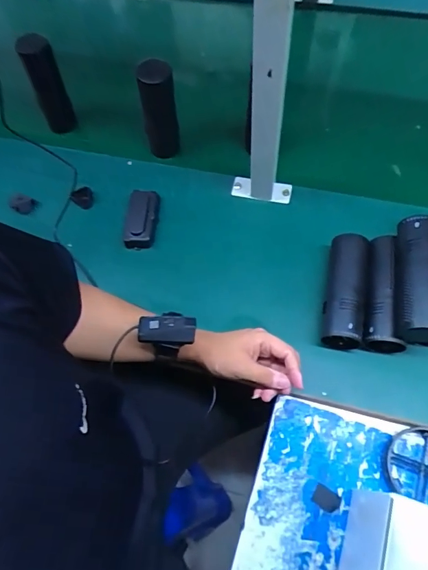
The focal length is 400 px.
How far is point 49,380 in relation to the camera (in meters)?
0.333

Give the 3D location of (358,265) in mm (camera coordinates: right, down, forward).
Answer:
(207, -28, 580)

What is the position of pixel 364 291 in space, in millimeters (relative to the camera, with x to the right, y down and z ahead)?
(208, 9, 560)

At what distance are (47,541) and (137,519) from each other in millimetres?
198

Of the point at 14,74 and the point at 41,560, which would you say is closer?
the point at 41,560

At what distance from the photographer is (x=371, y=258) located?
584mm

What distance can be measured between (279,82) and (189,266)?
0.313 m

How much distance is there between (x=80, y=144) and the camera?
793mm

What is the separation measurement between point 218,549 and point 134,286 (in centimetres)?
84.2

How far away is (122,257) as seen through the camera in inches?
27.87

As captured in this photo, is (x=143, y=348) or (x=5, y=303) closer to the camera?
(x=5, y=303)

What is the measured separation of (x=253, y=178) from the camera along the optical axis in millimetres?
671

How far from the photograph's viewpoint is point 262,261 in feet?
2.189

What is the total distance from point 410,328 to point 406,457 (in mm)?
179

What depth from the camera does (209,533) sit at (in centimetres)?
109.9

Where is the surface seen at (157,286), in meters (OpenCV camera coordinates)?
(-0.094, 0.002, 0.673)

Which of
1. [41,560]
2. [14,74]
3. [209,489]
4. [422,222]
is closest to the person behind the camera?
[41,560]

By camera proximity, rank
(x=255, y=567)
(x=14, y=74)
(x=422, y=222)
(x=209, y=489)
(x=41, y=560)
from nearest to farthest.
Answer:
(x=41, y=560) → (x=255, y=567) → (x=422, y=222) → (x=14, y=74) → (x=209, y=489)

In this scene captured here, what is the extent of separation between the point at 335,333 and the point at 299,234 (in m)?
0.196

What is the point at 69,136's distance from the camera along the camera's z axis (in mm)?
798

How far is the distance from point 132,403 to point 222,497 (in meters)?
0.695

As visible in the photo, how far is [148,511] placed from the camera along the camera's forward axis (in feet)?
1.663

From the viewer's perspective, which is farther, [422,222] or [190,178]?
[190,178]
